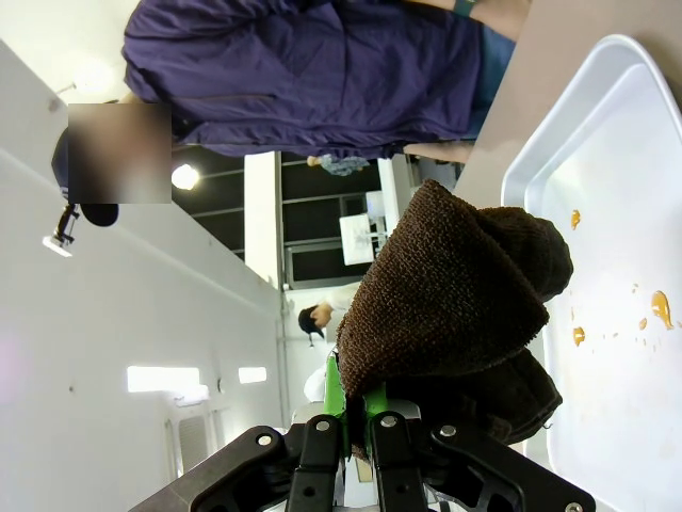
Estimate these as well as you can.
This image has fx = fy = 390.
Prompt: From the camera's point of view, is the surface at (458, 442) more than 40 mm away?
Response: yes

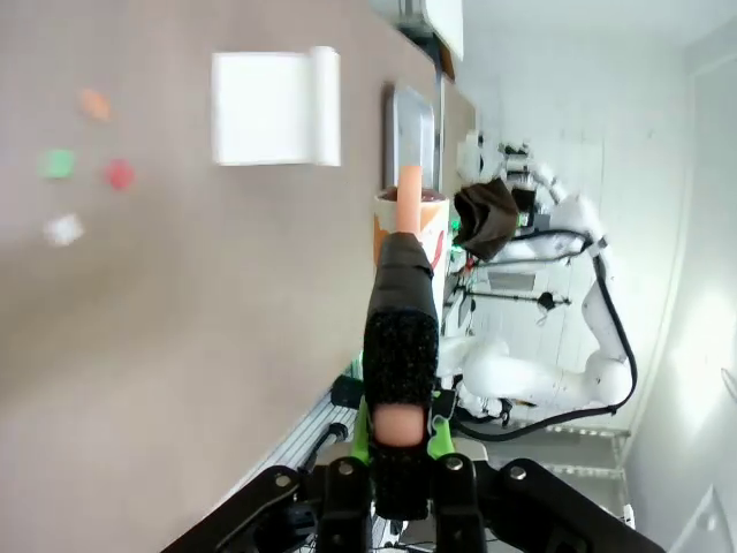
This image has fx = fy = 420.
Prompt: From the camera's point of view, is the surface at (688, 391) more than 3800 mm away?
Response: no

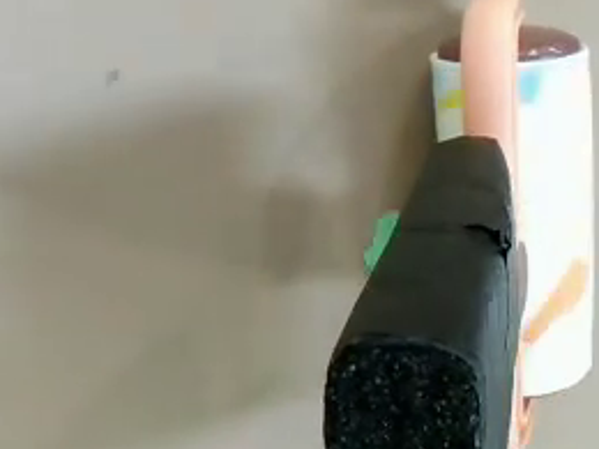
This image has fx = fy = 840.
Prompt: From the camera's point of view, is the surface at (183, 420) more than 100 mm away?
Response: yes

